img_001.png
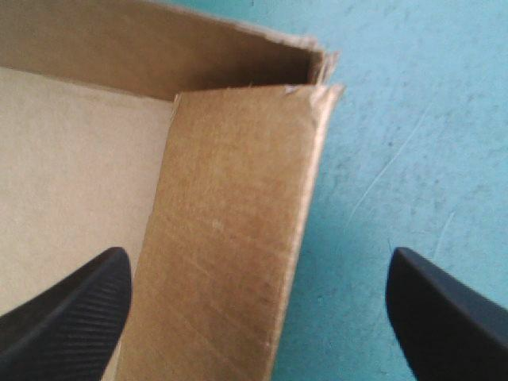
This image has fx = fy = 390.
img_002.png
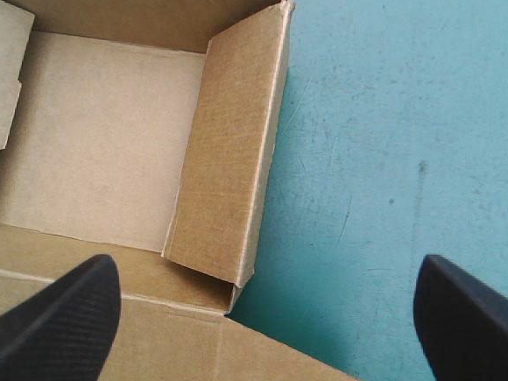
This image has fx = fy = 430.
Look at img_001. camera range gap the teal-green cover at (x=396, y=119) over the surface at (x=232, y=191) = 0.08 meters
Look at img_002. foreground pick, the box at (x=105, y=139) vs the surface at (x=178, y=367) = the surface at (x=178, y=367)
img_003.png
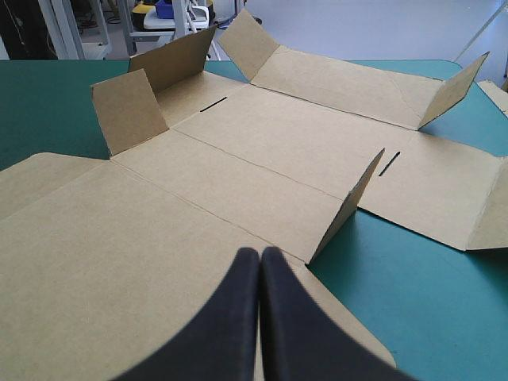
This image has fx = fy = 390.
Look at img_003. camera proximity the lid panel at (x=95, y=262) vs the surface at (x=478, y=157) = the lid panel at (x=95, y=262)
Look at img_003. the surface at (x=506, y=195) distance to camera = 0.40 meters
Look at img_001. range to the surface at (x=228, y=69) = 0.16 meters
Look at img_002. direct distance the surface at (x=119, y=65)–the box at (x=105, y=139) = 0.07 meters
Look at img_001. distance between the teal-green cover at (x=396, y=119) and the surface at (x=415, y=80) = 0.02 meters
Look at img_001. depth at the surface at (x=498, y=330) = 0.08 meters
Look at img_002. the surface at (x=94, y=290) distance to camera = 0.11 meters
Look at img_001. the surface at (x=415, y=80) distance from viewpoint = 0.22 meters
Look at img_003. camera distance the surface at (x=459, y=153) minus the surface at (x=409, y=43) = -1.90 meters
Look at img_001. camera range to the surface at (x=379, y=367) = 0.21 meters
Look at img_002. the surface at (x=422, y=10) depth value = 0.37 meters
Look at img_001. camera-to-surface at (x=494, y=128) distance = 0.21 meters
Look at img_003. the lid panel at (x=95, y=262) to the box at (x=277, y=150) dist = 0.24 meters
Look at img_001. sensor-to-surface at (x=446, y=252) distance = 0.21 meters
